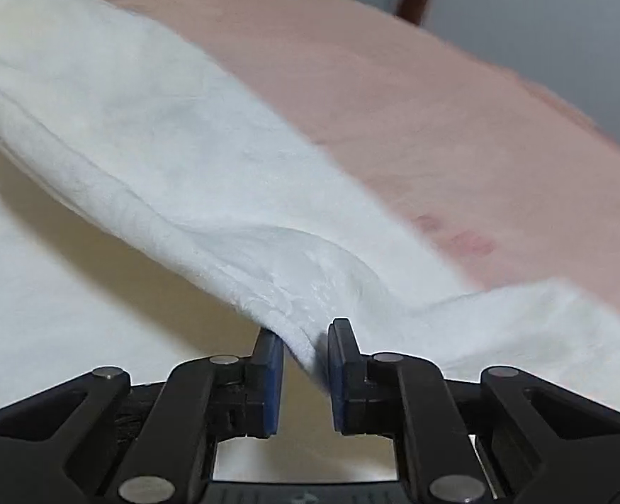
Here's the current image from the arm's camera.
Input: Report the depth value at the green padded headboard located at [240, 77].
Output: Not in view
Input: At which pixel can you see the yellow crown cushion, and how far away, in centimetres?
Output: Not in view
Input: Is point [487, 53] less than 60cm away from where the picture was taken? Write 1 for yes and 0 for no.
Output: 0
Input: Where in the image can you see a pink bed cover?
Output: [522, 132]
